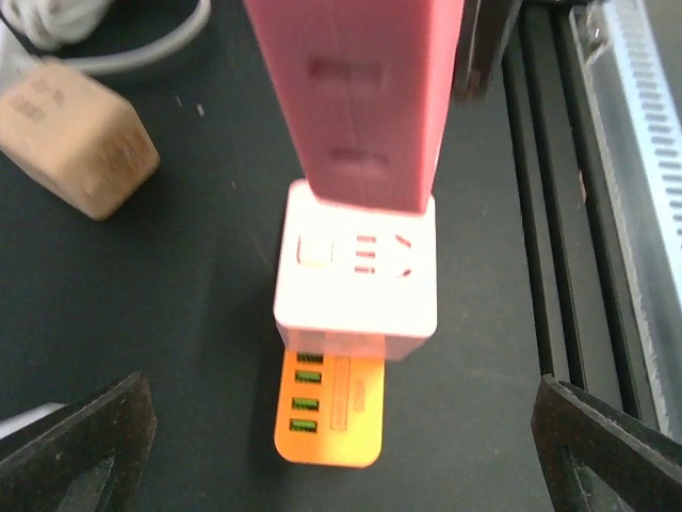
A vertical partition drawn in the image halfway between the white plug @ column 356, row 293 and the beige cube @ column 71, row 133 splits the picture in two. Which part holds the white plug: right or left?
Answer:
right
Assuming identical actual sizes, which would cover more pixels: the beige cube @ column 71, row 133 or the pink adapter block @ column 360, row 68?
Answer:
the pink adapter block
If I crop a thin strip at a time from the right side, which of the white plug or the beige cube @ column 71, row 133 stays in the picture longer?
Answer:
the beige cube
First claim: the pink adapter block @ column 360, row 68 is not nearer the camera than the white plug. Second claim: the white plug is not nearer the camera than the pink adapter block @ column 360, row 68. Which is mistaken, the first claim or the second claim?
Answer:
the first claim
